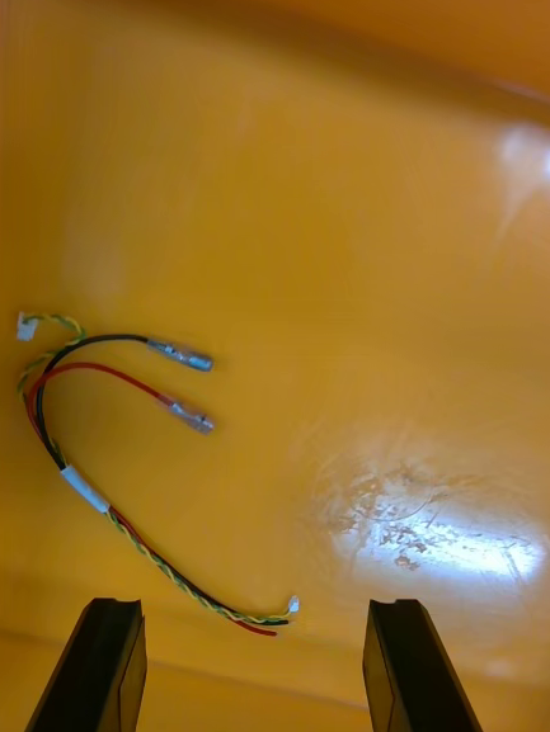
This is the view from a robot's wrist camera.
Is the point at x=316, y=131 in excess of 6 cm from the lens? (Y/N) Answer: Y
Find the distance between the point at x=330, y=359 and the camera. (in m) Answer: Its depth is about 0.17 m.
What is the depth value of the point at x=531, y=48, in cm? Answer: Around 13 cm.
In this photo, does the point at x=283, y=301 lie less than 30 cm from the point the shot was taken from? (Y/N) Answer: Y
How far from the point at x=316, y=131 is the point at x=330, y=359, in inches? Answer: Around 3 in.
